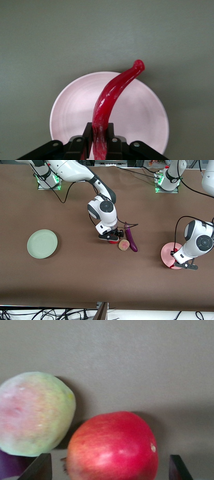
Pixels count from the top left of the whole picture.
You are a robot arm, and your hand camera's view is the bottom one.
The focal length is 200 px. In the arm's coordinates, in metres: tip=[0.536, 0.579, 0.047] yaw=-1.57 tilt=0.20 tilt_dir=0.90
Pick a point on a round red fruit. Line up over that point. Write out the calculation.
Round red fruit: pixel (113, 457)
Where the gripper would land: (112, 459)
Offset right in the picture ≈ 0.005 m
Offset up in the picture ≈ 0.008 m
Picture right, in the arm's axes = (cos(yaw), sin(yaw)) = (cos(-1.57), sin(-1.57)) = (0.001, -1.000)
Picture up, in the arm's axes = (-sin(yaw), cos(yaw)) = (1.000, 0.001)
Move = offset right * picture right + offset up * picture up = 0.005 * (0.001, -1.000) + 0.008 * (1.000, 0.001) = (0.008, -0.005) m
Goal = tip + move = (0.536, 0.579) + (0.008, -0.005) = (0.544, 0.574) m
Distance to move = sqrt(0.008^2 + (-0.005)^2) = 0.009 m
Lined up before moving (within 0.02 m)? 0.009 < 0.02, so yes
